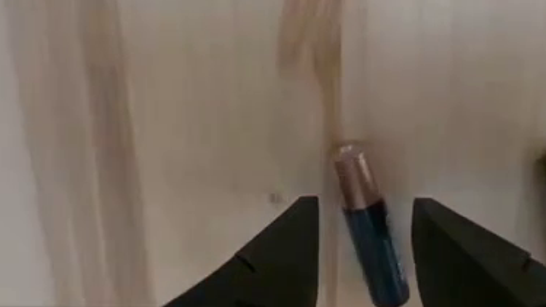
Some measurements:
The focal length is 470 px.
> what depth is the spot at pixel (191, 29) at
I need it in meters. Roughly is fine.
0.10 meters
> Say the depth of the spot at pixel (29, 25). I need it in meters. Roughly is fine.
0.10 meters
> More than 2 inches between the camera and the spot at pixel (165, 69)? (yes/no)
yes
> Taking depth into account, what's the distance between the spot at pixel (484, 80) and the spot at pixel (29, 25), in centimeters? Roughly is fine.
10 centimeters
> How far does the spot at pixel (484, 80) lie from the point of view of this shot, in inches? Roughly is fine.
4 inches
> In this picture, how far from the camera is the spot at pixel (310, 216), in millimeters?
93 millimeters
